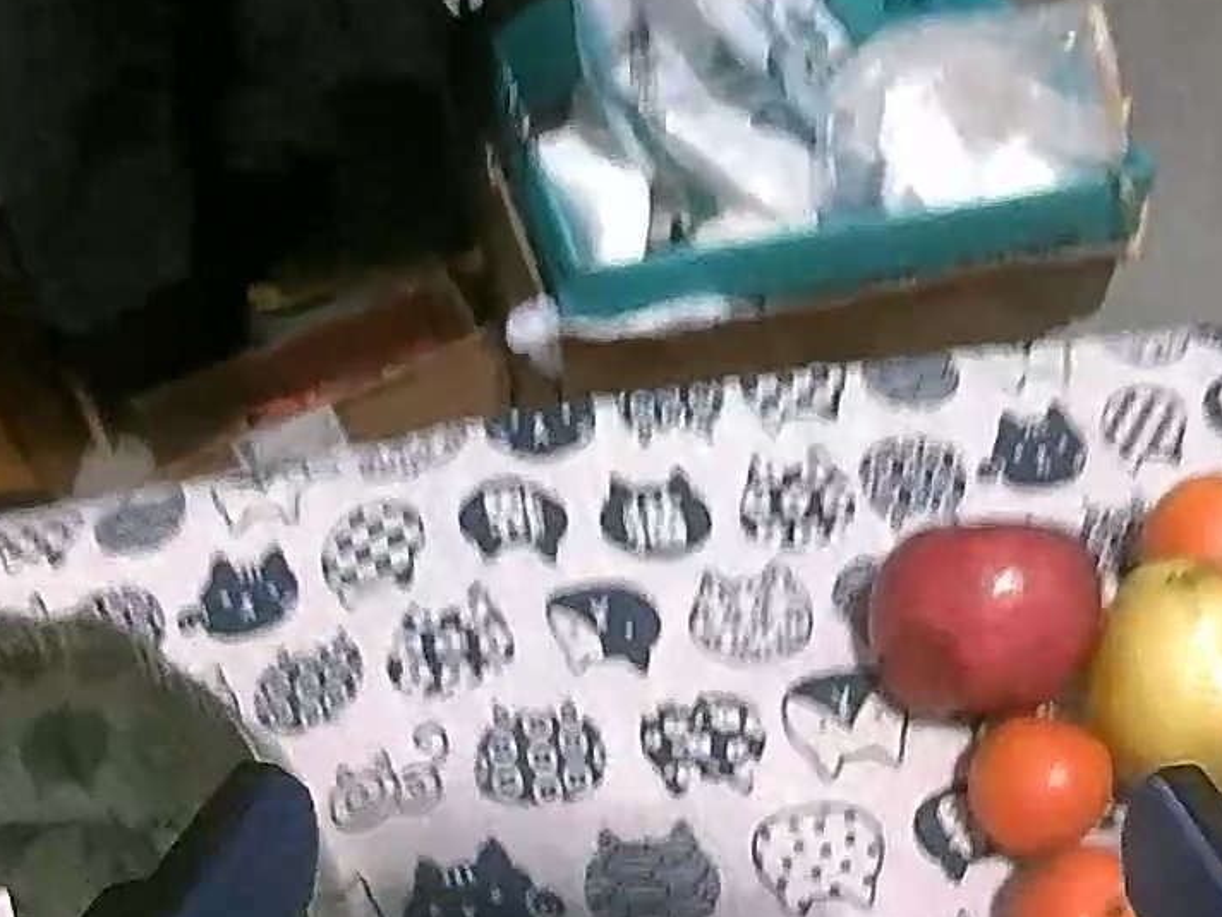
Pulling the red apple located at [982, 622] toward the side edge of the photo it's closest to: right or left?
right
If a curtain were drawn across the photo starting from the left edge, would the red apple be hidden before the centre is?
no
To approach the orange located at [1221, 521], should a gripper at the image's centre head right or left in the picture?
right
